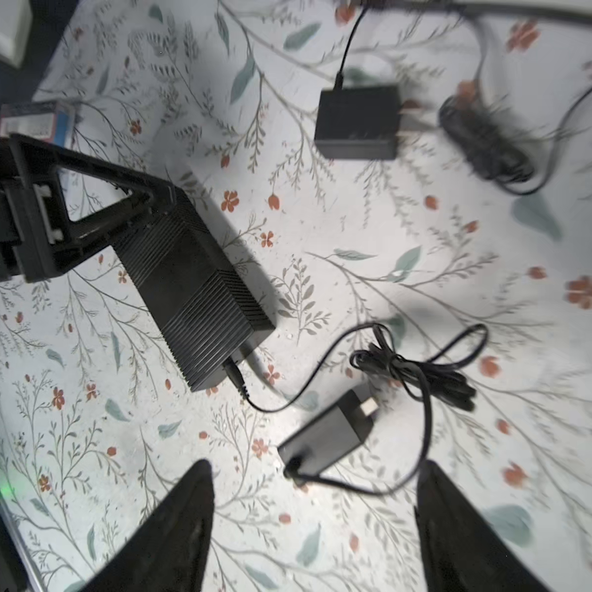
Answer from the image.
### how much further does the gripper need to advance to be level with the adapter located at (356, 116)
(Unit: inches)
6.3 inches

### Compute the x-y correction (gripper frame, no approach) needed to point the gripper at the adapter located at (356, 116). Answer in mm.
Right: 28 millimeters and up: 84 millimeters

